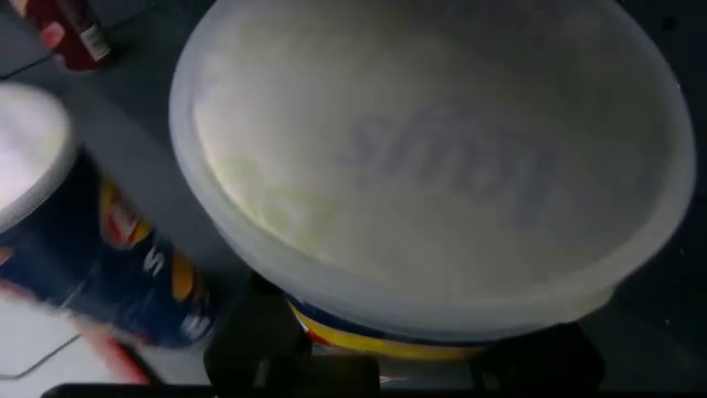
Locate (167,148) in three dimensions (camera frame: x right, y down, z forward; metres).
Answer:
(-0.197, -0.054, 0.390)

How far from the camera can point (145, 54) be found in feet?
1.56

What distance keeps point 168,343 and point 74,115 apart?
12.03 inches

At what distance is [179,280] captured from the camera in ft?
0.79

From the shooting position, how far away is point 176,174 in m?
0.37

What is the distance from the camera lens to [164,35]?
0.50 meters

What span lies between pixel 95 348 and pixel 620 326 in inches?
16.88

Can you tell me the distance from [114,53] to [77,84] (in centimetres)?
6.6

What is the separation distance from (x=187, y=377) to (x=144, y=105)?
31.1 centimetres

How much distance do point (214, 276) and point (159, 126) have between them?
20.0cm

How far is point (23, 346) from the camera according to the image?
30.7cm

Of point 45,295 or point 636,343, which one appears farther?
point 636,343

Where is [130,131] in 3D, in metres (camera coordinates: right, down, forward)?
(-0.243, -0.076, 0.401)

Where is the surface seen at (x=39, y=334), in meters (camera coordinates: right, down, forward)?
(-0.264, 0.115, 0.309)

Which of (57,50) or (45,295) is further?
(57,50)

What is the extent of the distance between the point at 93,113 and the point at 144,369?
30.1cm

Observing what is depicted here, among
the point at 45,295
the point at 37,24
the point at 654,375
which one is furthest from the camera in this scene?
the point at 37,24

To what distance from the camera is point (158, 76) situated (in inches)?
17.80

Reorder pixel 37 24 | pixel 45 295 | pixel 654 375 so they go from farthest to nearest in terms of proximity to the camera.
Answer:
pixel 37 24
pixel 654 375
pixel 45 295

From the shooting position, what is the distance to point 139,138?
39.5cm

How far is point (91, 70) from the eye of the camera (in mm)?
424

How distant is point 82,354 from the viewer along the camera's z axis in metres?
0.30

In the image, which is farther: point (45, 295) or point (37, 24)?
point (37, 24)
